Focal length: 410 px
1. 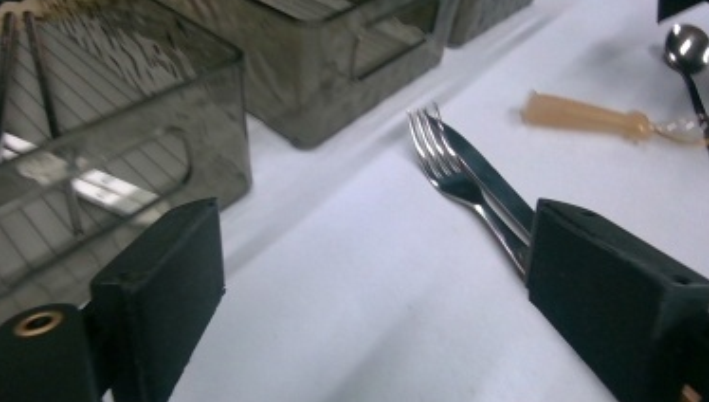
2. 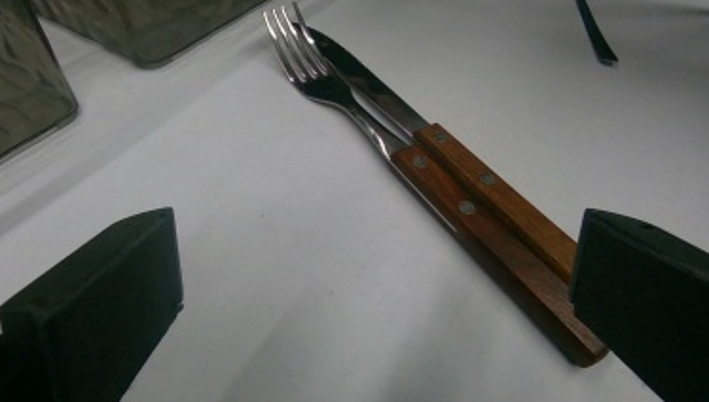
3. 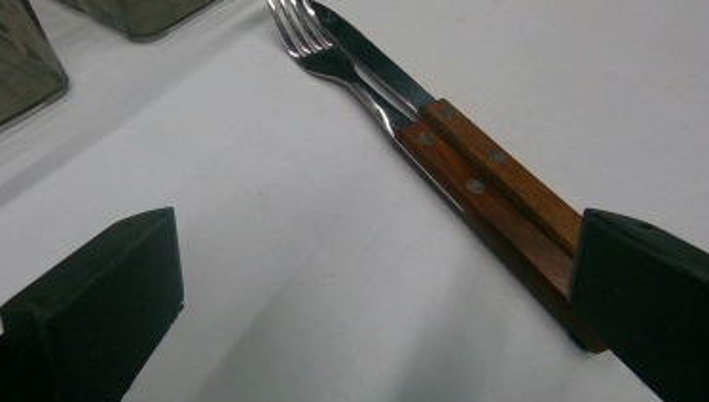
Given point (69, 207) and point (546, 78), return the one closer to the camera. Point (69, 207).
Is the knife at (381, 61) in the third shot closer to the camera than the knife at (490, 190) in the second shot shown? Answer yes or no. No.
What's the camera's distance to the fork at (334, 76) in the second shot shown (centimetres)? About 20.5 cm.
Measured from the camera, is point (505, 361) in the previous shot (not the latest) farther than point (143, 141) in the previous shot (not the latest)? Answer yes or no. No.
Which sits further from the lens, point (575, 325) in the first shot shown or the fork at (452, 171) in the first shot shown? The fork at (452, 171) in the first shot shown.
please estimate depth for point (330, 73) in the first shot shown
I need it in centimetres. About 20.9 cm.
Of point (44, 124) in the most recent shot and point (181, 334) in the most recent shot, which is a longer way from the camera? Point (44, 124) in the most recent shot.
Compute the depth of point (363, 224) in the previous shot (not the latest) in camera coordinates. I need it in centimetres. About 15.6 cm.
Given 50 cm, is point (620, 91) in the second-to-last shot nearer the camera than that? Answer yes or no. Yes.
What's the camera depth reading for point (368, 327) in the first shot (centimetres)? About 17.3 cm.
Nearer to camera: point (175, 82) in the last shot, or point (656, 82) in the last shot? Point (175, 82) in the last shot.
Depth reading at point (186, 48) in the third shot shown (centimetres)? About 19.1 cm.
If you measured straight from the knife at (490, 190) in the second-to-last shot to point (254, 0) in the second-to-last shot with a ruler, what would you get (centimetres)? About 17.8 cm.
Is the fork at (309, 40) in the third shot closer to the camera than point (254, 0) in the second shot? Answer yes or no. Yes.
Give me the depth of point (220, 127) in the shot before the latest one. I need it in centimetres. About 17.9 cm.
